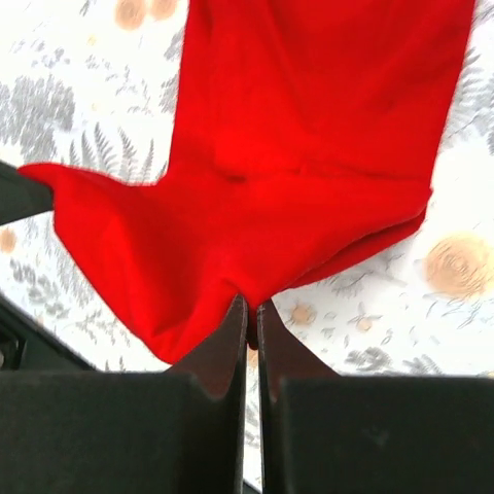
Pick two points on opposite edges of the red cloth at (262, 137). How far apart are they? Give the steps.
Real span ≈ 28.1 cm
Endpoints: (65, 244), (470, 26)
Span in pixels = √((470 - 65)² + (244 - 26)²) = 460 px
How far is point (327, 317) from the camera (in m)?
0.307
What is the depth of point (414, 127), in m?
0.271
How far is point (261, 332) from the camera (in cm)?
10.5
